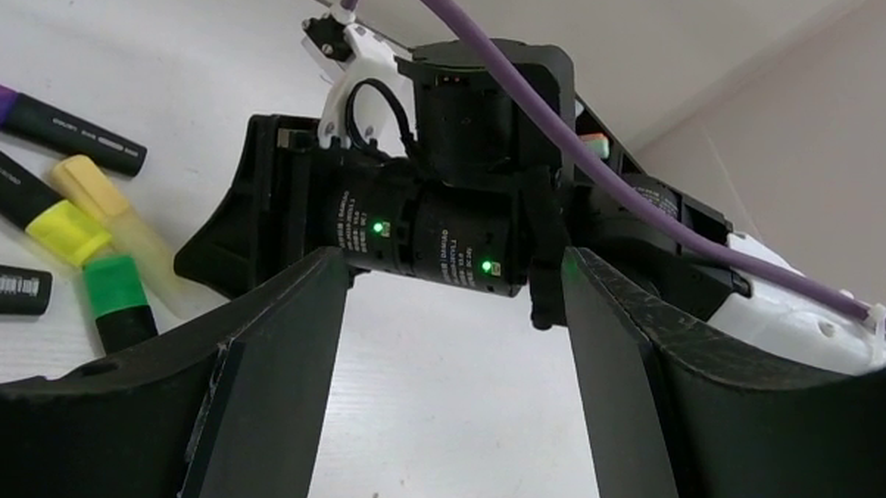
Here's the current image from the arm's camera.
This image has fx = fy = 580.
Query: Check whether the yellow highlighter at (77, 176) sits less than 30 in away from the jaw tips. (Y/N)
Result: Y
Query: Robot self-check: advance 4 in in gripper direction; still short of the green-capped marker at (122, 313)? (Y/N)
Result: N
Query: By how much, and which way, is the green-capped marker at (122, 313) off to the side of the gripper? Reply in plain English.
Result: The side offset from the fingertips to the green-capped marker at (122, 313) works out to 7.1 in to the left.
